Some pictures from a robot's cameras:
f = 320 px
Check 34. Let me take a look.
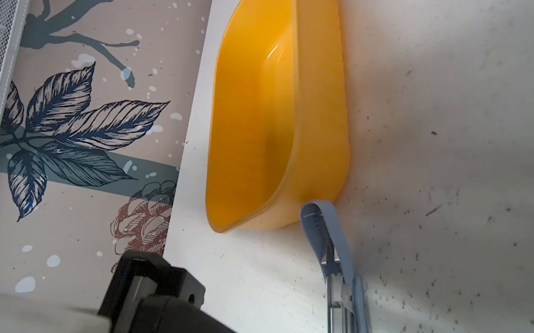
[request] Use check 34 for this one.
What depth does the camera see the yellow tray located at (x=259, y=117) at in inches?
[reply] 15.7 inches
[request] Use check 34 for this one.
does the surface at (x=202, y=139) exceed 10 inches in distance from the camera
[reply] yes
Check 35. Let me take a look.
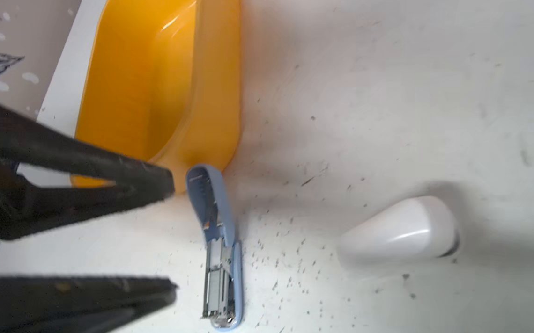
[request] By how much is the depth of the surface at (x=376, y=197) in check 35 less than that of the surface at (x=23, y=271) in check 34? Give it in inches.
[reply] 17.4 inches
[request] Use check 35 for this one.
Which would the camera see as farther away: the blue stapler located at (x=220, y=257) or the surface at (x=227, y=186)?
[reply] the surface at (x=227, y=186)
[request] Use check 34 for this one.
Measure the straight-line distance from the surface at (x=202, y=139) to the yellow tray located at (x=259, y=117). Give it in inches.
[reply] 9.4 inches
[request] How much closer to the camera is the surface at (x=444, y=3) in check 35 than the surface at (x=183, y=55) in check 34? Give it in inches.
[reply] 23.2 inches
